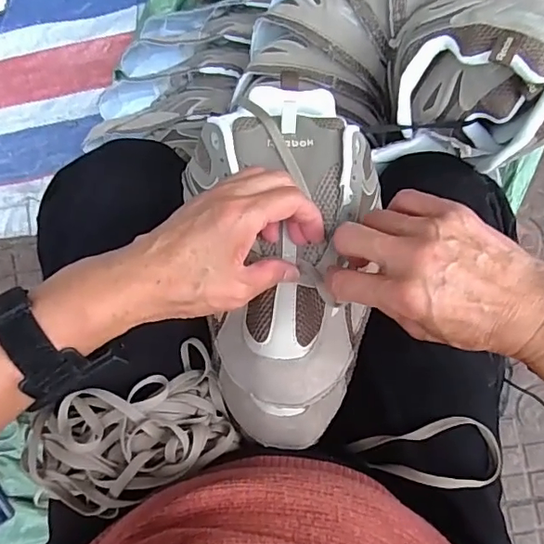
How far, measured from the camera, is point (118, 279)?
0.973 ft

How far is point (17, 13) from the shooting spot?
780 mm

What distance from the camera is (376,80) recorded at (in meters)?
0.52

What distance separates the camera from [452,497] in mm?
383

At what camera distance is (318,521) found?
0.30 m

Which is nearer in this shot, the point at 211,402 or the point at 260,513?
the point at 260,513

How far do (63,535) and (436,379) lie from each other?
33.2cm

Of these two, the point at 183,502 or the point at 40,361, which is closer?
the point at 40,361

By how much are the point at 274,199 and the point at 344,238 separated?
0.05 m

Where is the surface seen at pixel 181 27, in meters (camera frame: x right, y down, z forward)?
(-0.120, -0.324, 0.686)

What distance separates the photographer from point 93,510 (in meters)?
0.39

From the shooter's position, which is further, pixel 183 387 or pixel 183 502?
pixel 183 387

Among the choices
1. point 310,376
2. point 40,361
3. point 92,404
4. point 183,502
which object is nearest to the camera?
point 40,361

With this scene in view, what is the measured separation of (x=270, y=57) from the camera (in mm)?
515

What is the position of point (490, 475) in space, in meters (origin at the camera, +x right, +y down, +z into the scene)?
(0.174, 0.162, 0.411)

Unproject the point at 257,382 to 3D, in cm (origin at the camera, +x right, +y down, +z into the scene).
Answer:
(-1.0, 7.4, 34.9)

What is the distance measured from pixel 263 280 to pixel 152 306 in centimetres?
7.4

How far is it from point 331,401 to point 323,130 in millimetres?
207

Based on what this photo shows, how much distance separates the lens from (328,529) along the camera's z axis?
0.29 m

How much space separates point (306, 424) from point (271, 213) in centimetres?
17.0

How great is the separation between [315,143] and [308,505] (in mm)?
243

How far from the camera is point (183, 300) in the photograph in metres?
0.30

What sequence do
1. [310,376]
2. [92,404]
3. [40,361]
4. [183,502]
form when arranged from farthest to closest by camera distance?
[92,404], [310,376], [183,502], [40,361]
